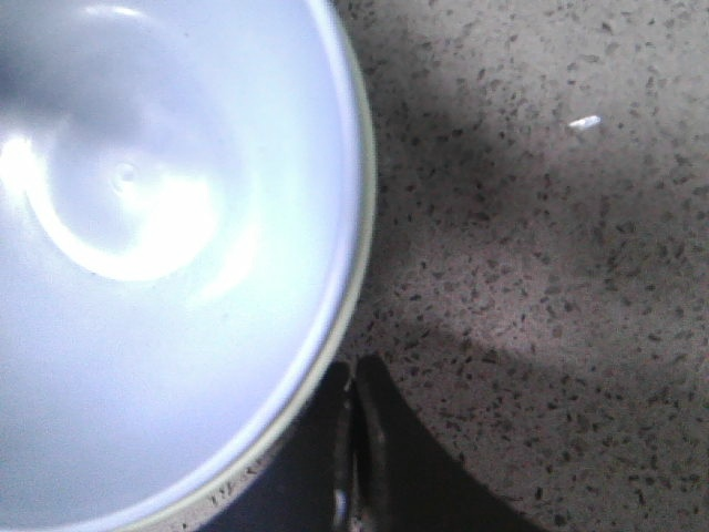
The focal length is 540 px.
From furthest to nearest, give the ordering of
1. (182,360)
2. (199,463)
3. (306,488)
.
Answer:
(182,360), (199,463), (306,488)

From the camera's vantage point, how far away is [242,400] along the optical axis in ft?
0.378

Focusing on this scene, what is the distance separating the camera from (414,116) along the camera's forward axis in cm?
15.0

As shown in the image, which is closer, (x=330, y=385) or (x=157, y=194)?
(x=330, y=385)

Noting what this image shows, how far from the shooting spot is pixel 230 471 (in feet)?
0.312

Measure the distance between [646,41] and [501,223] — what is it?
58 mm

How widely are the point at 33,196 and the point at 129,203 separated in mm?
28

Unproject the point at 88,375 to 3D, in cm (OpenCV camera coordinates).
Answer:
(-6.6, 3.1, 13.8)

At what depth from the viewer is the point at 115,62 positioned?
0.472 ft

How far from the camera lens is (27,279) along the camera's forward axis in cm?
15.2

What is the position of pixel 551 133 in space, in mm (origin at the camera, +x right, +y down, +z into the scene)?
(52, -31, 142)

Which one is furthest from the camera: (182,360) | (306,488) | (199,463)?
(182,360)

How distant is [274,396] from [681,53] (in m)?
0.129

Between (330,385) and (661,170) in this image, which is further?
(661,170)

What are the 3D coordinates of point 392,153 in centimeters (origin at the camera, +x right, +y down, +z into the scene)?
(1.2, -2.7, 15.0)

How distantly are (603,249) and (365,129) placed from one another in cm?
8.2

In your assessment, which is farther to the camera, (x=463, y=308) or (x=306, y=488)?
(x=463, y=308)

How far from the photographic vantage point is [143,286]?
5.97 inches

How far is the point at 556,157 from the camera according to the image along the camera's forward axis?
5.56 inches

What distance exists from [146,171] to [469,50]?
0.094 metres

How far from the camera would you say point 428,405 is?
0.143 metres

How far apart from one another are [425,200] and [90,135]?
0.310 feet

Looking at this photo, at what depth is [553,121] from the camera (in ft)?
0.467
